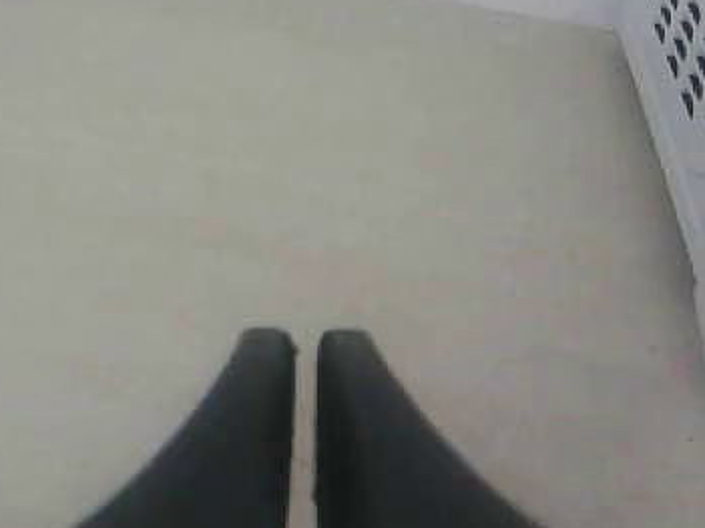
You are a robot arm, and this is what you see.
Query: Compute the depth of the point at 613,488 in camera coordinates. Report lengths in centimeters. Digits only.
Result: 35.6
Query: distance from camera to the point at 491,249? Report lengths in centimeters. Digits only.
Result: 45.0
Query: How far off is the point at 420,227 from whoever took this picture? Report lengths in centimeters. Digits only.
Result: 45.5
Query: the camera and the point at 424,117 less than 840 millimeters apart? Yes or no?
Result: Yes
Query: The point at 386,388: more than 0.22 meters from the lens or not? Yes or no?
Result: No
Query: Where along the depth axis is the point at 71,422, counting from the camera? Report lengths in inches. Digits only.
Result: 13.3
